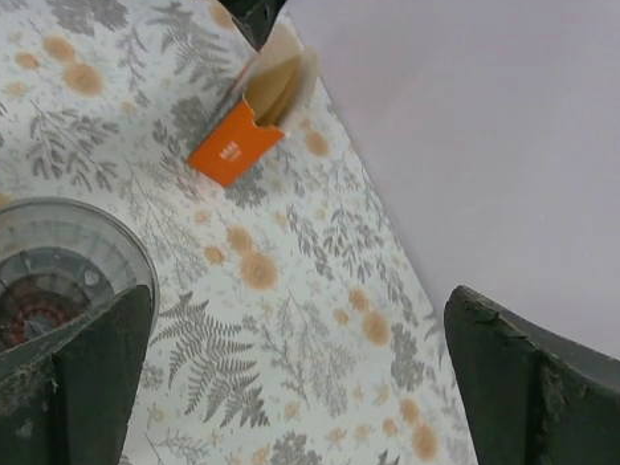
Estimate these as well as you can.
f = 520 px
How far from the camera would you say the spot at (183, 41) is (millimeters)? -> Around 651 millimeters.
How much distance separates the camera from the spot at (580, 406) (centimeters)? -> Around 7.9 centimeters.
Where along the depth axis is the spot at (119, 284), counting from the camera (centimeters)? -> Around 30.2 centimeters.
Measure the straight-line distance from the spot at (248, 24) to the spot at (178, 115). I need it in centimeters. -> Around 23.6 centimeters.
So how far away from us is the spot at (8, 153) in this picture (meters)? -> Around 0.479 meters.
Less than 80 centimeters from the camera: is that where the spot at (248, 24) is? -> Yes.
